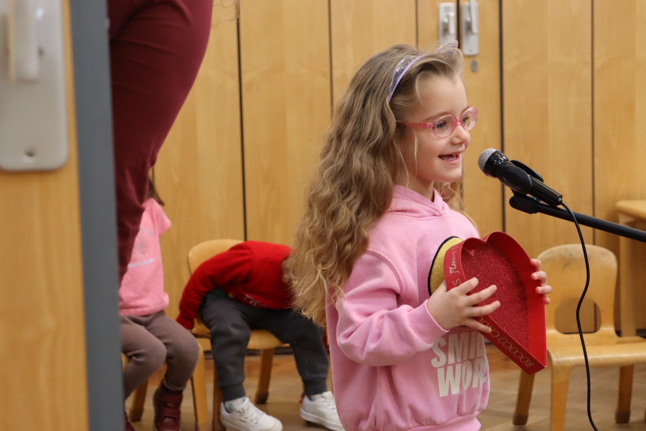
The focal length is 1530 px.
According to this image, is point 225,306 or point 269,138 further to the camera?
point 269,138

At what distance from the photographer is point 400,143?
2.82 metres

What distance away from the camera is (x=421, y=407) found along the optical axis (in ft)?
8.44

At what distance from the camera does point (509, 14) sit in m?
7.70

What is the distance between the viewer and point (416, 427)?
2.59 m

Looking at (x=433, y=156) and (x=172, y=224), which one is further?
(x=172, y=224)

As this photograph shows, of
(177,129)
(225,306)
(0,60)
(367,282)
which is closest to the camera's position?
(0,60)

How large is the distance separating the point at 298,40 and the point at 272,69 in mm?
194

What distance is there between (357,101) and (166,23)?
50.2 inches

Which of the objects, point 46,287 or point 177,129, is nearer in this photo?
point 46,287

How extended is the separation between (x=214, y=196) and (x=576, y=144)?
1887mm

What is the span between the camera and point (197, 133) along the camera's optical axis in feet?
24.3

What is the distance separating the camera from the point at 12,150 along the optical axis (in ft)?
3.59

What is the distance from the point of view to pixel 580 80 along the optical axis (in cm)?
783

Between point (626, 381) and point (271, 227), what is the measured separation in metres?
2.59

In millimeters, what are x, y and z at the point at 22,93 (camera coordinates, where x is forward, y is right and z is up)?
(1088, -214, 86)

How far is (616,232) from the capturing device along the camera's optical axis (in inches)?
86.0

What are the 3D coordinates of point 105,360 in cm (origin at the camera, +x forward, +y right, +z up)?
(116, -16, -11)

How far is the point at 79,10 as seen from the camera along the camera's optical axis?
1.11 metres

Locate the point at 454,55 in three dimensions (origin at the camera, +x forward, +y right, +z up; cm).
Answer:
(290, 25, 30)

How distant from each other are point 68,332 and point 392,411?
4.84 ft

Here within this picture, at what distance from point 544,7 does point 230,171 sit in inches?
70.4

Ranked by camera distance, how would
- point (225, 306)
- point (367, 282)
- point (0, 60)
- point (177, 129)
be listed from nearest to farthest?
1. point (0, 60)
2. point (367, 282)
3. point (225, 306)
4. point (177, 129)
